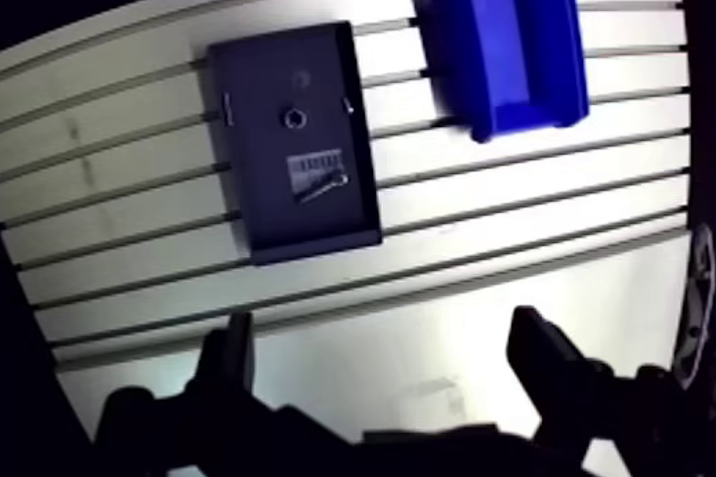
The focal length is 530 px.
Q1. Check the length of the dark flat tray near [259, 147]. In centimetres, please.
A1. 21.0 centimetres

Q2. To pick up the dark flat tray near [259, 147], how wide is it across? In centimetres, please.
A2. 14.1 centimetres

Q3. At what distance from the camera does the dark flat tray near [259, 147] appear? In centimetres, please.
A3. 48.1 centimetres

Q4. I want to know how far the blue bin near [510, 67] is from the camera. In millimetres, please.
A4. 461 millimetres

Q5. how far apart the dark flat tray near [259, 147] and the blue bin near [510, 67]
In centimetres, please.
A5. 25.8 centimetres

